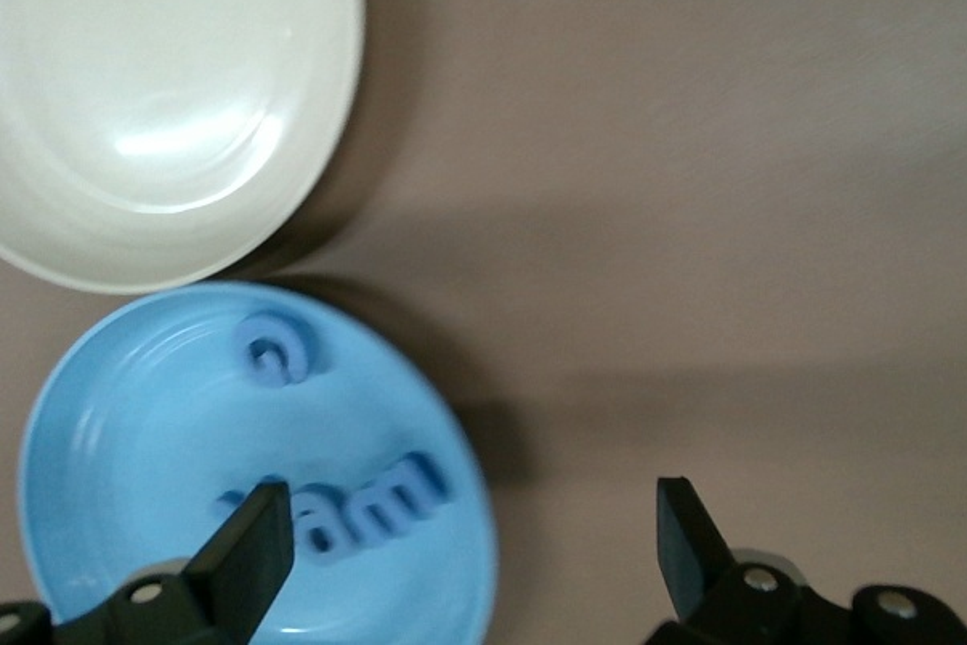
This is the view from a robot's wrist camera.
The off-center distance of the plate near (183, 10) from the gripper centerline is 4.5 inches to the left.
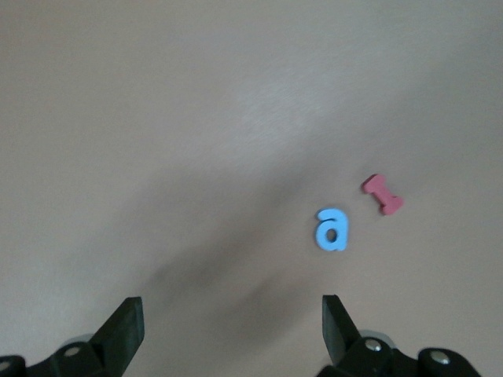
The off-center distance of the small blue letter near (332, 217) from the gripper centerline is 2.9 inches to the right.
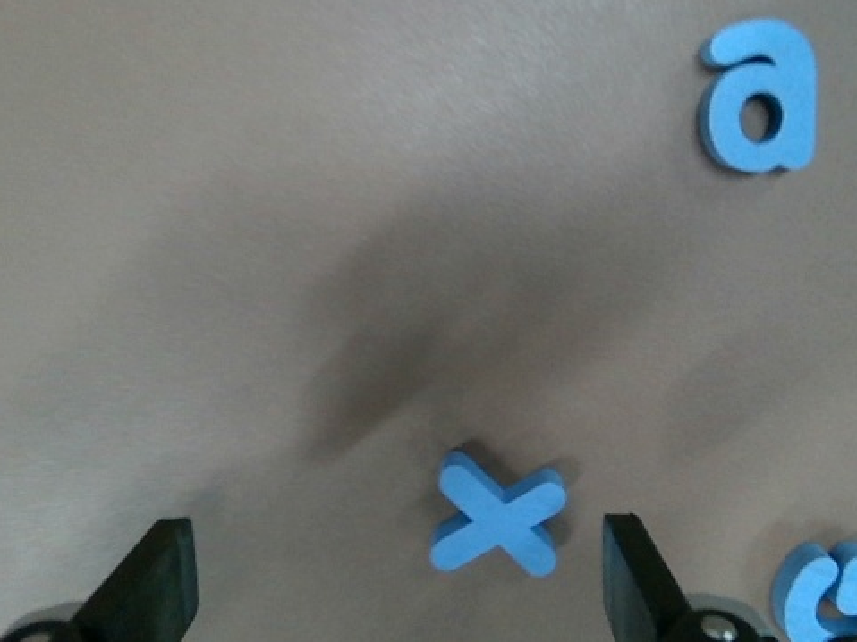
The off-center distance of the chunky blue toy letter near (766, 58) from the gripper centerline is 3.2 inches to the right.
